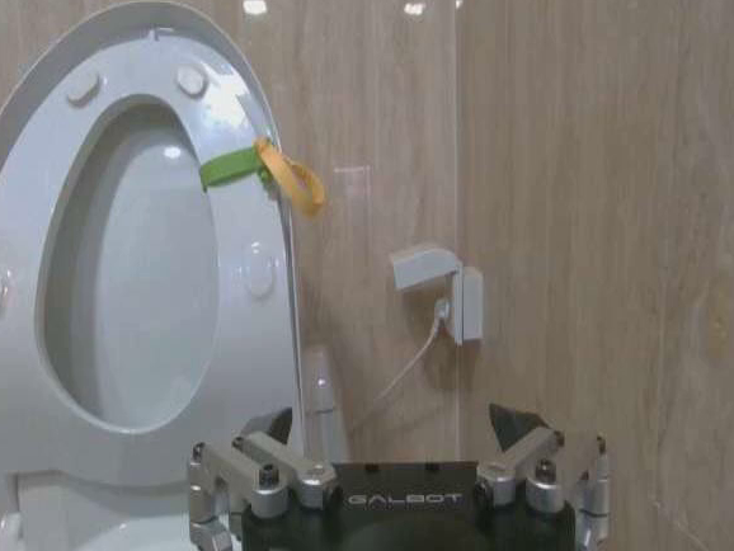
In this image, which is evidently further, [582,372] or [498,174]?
[498,174]

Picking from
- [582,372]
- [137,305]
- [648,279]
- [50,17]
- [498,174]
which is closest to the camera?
[648,279]

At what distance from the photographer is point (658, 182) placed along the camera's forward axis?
33.3 cm

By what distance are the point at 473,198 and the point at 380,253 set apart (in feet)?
0.686

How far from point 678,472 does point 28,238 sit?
0.680 metres

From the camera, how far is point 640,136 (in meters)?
0.352

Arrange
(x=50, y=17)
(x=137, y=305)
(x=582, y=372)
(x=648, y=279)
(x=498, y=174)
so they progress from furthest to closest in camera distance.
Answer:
(x=50, y=17) → (x=498, y=174) → (x=137, y=305) → (x=582, y=372) → (x=648, y=279)

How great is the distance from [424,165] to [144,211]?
0.533 metres

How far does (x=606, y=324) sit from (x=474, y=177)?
40.3 cm

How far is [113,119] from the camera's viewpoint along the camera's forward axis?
53.9cm

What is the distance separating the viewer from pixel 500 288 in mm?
649

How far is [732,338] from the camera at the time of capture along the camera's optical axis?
0.882 feet

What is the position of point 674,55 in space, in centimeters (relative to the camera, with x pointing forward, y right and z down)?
(31.7, 24.1, -12.9)

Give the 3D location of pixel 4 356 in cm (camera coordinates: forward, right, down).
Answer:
(45.7, -39.6, 6.6)

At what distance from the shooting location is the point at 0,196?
50.6 cm

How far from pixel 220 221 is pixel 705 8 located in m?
0.470

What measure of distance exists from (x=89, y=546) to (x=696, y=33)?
69.4 centimetres

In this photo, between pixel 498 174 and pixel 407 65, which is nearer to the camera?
pixel 498 174

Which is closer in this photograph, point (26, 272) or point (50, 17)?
point (26, 272)

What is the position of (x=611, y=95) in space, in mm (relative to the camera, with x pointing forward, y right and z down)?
(390, 234, -129)

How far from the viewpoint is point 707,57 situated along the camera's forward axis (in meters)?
0.288

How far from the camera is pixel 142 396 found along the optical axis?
1.704ft

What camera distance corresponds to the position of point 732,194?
0.270 meters
